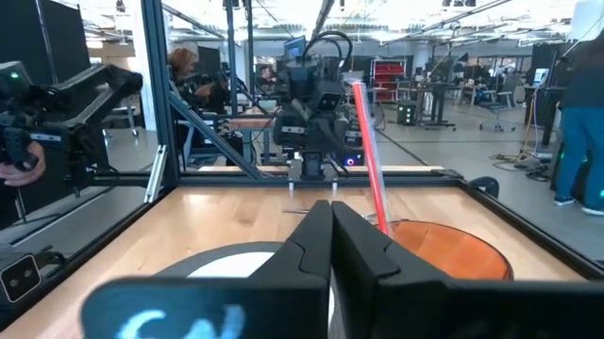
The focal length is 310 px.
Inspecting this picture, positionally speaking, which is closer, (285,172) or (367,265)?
(367,265)

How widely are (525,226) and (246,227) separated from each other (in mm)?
440

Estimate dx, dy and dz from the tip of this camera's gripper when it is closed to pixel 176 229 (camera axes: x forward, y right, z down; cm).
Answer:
(39.3, -21.6, 8.4)

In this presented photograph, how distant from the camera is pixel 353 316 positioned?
76mm

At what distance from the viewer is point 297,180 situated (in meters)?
0.671

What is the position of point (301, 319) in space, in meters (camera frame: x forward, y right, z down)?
(0.035, 0.000, 0.017)

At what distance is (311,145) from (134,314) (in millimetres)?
549

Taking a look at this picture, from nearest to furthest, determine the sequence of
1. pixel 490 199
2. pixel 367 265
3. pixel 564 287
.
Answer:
pixel 564 287, pixel 367 265, pixel 490 199

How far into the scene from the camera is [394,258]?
0.067m

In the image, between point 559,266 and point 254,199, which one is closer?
point 559,266

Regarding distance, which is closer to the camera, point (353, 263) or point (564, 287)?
point (564, 287)

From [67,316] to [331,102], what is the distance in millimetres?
481

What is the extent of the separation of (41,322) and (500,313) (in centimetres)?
42.3

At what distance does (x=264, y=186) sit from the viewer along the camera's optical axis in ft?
2.241

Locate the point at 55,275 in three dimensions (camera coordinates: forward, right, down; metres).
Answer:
(0.361, -0.292, 0.129)

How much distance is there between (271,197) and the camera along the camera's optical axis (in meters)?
0.626

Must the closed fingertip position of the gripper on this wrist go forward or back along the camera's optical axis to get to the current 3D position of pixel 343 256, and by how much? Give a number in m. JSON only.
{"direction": "back", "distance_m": 0.024}

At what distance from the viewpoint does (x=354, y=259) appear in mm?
74

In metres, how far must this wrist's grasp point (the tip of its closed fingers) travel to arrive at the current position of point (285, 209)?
0.458

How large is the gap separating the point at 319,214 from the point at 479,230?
0.495m

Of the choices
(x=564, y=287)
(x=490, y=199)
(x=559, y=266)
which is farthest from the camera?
(x=490, y=199)

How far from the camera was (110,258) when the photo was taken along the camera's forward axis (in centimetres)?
42.0

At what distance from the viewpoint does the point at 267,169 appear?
0.763m

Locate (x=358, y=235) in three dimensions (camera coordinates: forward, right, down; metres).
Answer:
(0.078, 0.014, 0.018)

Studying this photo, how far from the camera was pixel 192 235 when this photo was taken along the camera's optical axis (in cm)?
48.1

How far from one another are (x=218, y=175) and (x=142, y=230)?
24.8 centimetres

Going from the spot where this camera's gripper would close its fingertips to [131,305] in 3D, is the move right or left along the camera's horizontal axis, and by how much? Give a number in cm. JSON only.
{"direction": "left", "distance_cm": 2.9}
